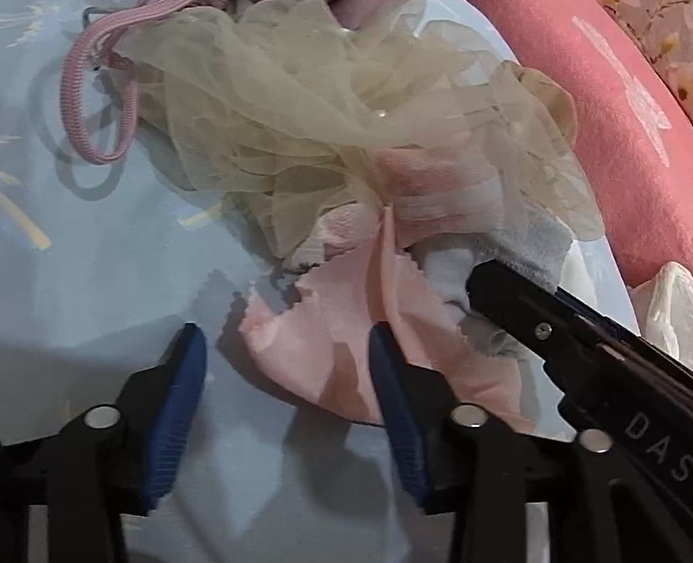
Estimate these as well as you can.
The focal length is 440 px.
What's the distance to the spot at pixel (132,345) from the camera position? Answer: 112 mm
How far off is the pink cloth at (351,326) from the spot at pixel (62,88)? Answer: 107 mm
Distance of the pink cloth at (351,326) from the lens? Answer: 134 mm
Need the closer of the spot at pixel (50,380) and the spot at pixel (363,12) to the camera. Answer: the spot at pixel (50,380)
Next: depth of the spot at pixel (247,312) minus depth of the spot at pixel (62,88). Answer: 46 mm
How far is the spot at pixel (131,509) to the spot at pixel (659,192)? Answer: 518 mm
